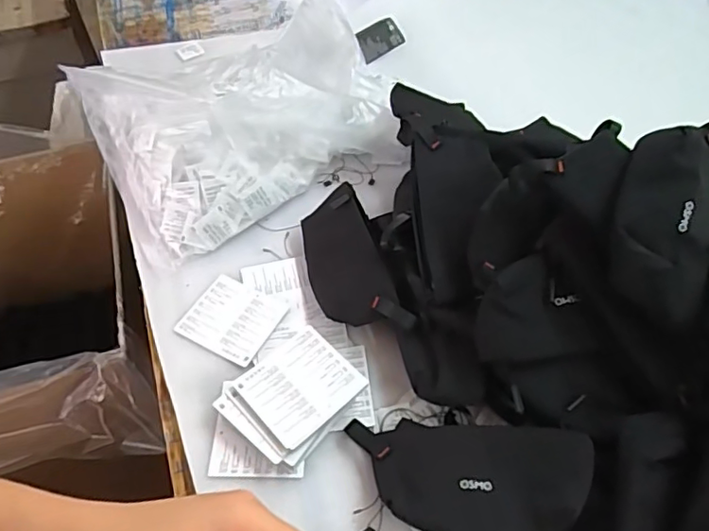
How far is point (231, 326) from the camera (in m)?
0.635
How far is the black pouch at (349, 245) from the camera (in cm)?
64.9
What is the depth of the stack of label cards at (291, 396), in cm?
56.5
